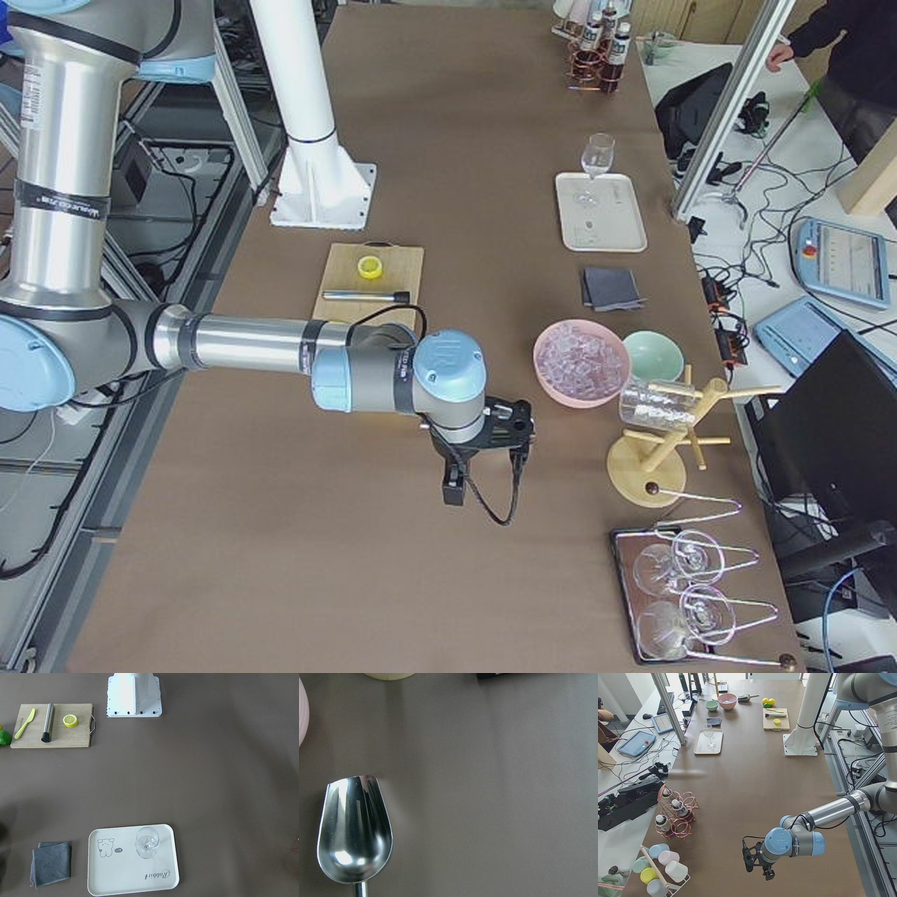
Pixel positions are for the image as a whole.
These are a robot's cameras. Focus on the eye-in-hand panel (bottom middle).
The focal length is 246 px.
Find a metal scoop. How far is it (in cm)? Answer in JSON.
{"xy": [354, 833], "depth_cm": 33.5}
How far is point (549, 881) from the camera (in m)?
0.351
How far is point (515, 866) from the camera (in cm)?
35.2
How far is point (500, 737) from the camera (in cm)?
36.4
